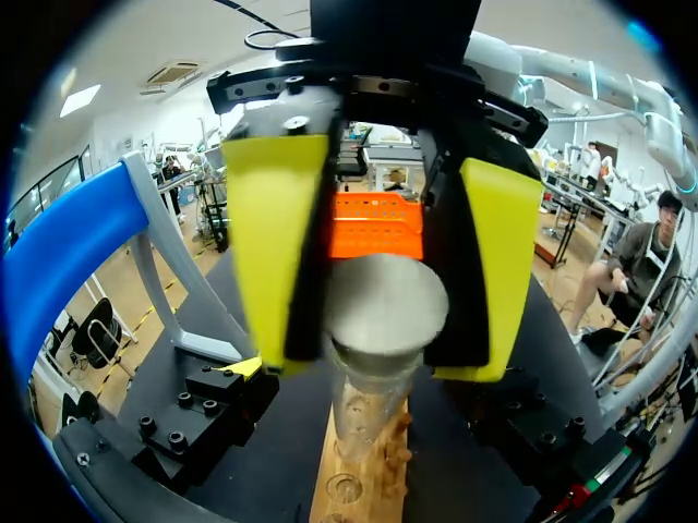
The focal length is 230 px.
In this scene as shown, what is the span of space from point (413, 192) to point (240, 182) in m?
2.438

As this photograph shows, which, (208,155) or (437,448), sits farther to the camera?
(208,155)

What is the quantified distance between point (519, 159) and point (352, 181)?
3.530m

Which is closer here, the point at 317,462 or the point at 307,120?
the point at 307,120

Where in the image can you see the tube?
(387, 311)

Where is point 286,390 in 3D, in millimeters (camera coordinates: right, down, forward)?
(-86, 138, 236)

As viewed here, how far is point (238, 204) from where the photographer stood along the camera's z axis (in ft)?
0.214

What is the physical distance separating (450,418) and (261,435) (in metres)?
0.207

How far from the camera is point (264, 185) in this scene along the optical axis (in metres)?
0.065

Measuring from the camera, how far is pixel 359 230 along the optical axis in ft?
1.300

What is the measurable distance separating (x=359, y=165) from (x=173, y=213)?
2312 mm

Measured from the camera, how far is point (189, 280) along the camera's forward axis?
174 mm

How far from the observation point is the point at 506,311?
0.065 metres

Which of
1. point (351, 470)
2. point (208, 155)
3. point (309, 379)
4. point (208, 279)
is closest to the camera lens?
point (351, 470)

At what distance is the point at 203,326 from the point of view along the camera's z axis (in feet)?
1.003

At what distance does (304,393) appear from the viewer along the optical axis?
234 millimetres

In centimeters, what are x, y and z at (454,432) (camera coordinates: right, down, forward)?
(10.0, 17.0, 19.0)

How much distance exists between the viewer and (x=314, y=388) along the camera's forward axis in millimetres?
240
